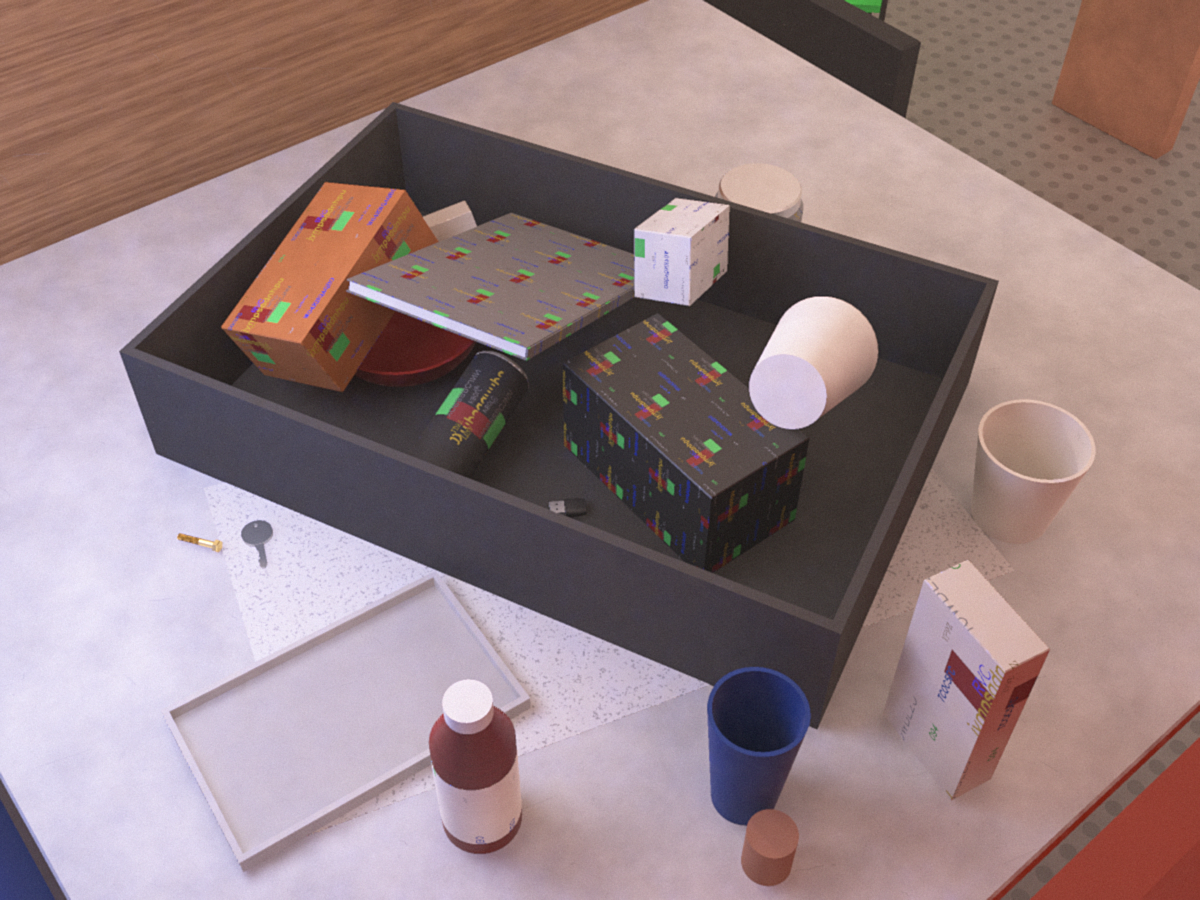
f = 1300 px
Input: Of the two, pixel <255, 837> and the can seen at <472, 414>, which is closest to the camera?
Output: Pixel <255, 837>.
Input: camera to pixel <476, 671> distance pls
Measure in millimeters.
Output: 967 mm.
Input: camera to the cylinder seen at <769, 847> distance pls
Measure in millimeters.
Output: 834 mm.
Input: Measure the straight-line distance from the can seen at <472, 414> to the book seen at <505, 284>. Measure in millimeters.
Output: 112 mm.
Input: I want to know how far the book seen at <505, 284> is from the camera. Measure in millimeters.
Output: 1074 mm.
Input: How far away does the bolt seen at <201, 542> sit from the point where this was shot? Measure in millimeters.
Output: 1043 mm.
